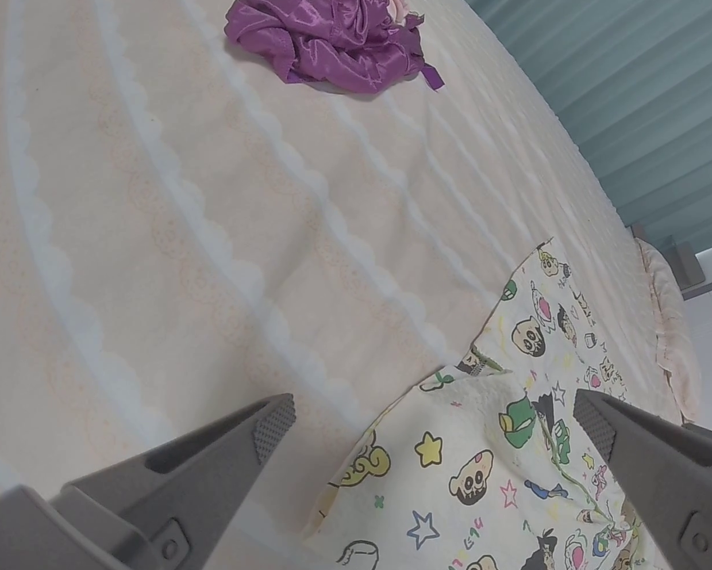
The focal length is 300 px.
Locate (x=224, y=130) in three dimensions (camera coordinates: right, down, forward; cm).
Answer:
(-9.2, -9.8, 18.1)

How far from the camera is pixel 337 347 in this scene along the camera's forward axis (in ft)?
0.578

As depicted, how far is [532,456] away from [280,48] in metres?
0.372

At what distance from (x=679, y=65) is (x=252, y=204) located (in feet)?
5.507

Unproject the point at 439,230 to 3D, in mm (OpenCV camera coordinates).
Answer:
(74, -49, 255)

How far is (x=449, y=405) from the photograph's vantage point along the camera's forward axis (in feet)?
0.605

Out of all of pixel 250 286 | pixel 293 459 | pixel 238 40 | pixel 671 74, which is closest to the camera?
pixel 293 459

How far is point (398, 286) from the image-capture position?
0.212 meters

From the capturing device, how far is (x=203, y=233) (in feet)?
0.517

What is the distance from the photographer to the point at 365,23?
22.0 cm

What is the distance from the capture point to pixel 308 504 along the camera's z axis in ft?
0.449

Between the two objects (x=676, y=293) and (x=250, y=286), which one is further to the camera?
(x=676, y=293)

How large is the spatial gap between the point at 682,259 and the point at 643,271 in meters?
0.646

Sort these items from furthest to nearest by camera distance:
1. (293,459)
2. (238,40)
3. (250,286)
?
1. (238,40)
2. (250,286)
3. (293,459)

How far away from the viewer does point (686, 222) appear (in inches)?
36.92

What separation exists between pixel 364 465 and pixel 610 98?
1.609m

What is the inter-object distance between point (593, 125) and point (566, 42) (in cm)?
41.8

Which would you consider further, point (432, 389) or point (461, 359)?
point (461, 359)

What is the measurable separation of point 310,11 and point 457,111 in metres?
0.252

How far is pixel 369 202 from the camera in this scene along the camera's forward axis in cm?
22.5

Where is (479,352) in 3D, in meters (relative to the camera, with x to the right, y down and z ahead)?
(0.097, 0.057, 0.224)

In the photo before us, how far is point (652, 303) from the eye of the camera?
71.6cm

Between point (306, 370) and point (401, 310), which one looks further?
point (401, 310)
